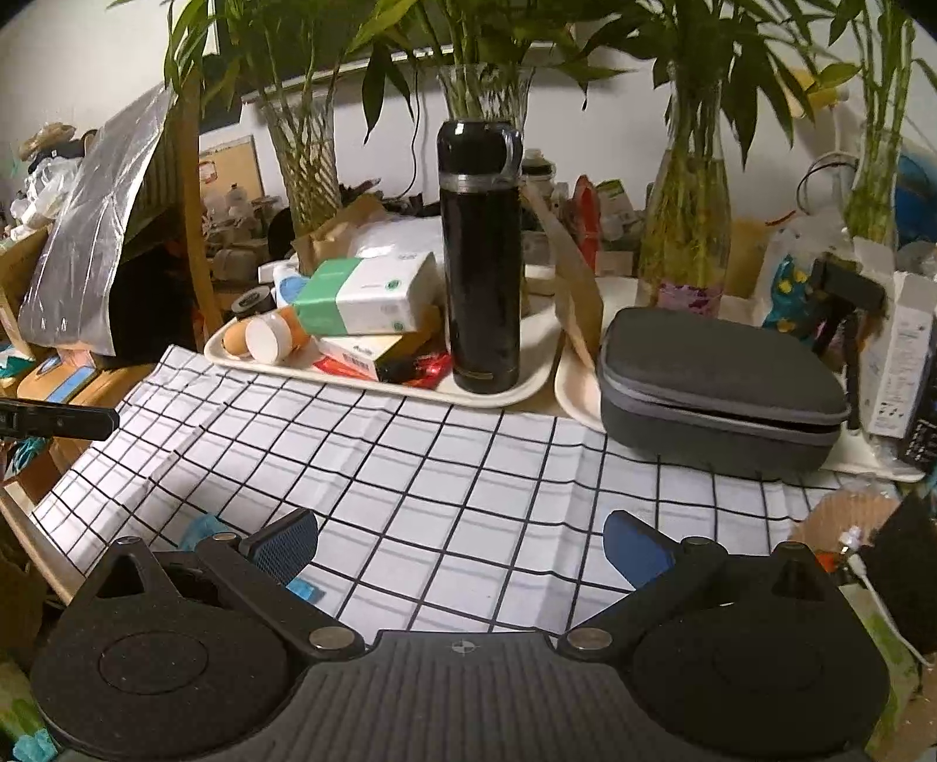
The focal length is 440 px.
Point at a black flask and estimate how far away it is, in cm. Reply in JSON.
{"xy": [479, 155], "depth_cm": 27.3}
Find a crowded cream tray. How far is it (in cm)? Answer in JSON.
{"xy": [538, 329], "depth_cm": 48.3}
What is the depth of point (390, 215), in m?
0.59
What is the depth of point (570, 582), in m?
0.26
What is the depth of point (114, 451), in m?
0.38
